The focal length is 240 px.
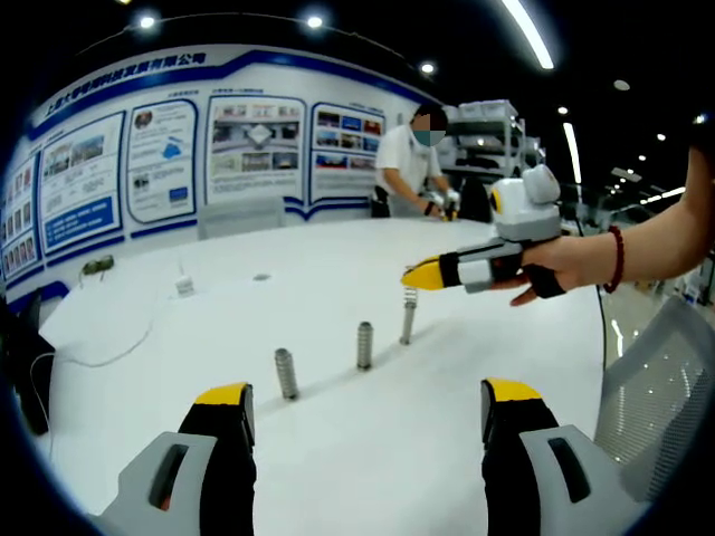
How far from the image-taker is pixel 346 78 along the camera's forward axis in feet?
6.480

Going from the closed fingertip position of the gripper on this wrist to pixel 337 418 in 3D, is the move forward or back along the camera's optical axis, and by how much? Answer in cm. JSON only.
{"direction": "forward", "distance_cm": 6.7}

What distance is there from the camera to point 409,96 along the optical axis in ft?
8.329

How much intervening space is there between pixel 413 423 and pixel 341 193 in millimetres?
2521

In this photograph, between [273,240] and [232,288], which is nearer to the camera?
[232,288]

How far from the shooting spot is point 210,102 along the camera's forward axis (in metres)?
1.318

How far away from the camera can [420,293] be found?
0.435 meters

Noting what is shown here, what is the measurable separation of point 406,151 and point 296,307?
1.343 meters

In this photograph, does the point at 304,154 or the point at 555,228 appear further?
the point at 304,154

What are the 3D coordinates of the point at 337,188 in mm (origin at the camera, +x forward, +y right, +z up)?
(2425, -268, 921)

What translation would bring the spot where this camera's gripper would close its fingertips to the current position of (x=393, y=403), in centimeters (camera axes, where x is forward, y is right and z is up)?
(8.5, 2.6, -6.5)

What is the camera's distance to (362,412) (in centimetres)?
19.0

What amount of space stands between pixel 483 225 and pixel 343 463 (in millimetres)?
1705

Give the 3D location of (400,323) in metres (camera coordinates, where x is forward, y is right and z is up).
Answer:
(0.336, 0.054, -0.071)

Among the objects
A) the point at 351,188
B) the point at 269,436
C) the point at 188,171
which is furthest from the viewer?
the point at 351,188

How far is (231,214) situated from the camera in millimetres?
943

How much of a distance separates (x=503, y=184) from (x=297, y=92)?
2432 millimetres

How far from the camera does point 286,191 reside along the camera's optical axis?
2.103 meters

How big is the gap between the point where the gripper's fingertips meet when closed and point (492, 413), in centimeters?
6.5

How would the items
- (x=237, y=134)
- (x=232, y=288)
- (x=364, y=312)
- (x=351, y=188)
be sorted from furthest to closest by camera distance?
(x=351, y=188) > (x=237, y=134) > (x=232, y=288) > (x=364, y=312)

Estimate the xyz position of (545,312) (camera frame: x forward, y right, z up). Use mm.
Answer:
(356, 354, -74)

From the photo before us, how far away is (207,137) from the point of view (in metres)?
1.448

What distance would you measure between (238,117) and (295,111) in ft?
1.852

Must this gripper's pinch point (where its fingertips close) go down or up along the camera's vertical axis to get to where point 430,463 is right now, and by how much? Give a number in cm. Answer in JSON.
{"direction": "down", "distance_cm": 9.0}

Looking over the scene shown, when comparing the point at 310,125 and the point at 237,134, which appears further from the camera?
the point at 310,125

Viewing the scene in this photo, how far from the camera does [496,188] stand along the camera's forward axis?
0.202 m

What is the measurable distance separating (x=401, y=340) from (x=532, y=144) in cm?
365.0
